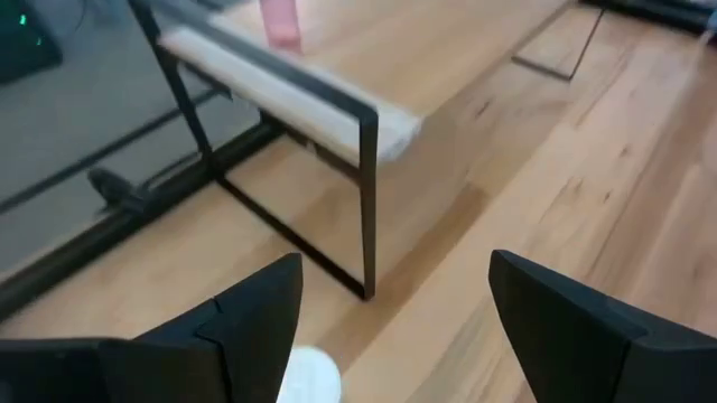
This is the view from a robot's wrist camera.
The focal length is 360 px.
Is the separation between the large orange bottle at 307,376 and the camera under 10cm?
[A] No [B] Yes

A

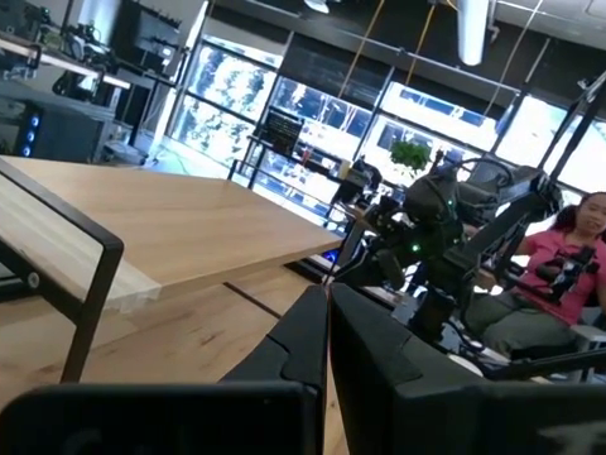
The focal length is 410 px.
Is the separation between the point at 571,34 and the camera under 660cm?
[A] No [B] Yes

B

